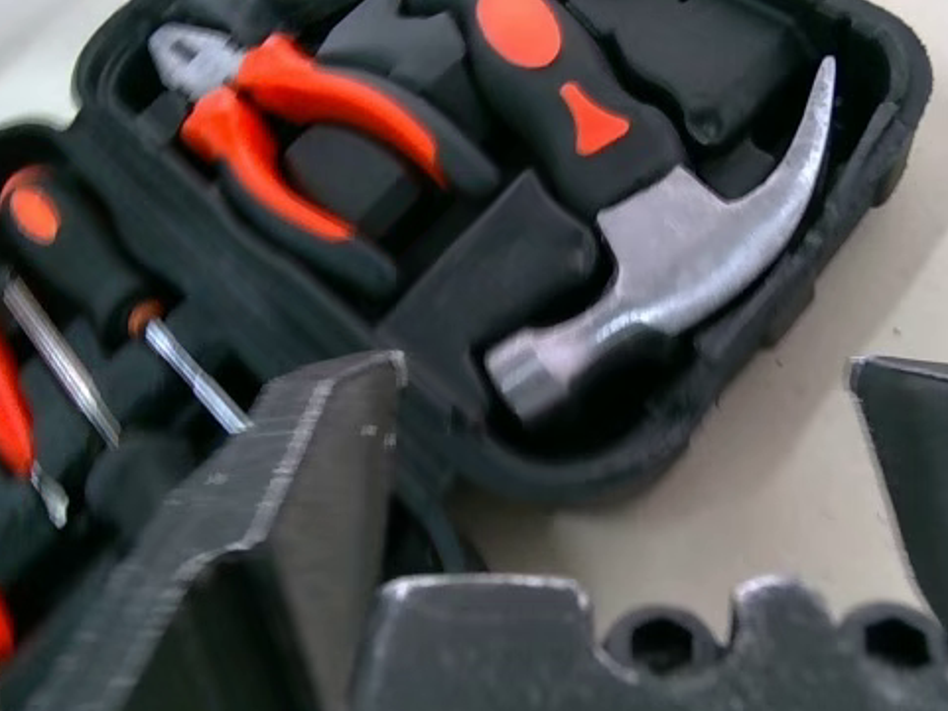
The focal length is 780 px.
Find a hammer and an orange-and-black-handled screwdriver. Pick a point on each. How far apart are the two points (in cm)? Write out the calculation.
Hammer: pixel (688, 249), depth ≈ 16.7 cm
Orange-and-black-handled screwdriver: pixel (600, 142), depth ≈ 18.3 cm
Offset in the image plane ≈ 3.3 cm
Depth offset = 18.3 − 16.7 = 1.6 cm
Straight-line distance = √(offset in the image plane² + depth offset²) = √(3.3² + 1.6²) = 3.7 cm
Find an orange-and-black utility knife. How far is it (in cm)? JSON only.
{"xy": [233, 83], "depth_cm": 22.3}
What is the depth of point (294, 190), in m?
0.207
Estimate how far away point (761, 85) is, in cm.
18.1
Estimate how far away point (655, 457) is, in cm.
15.3
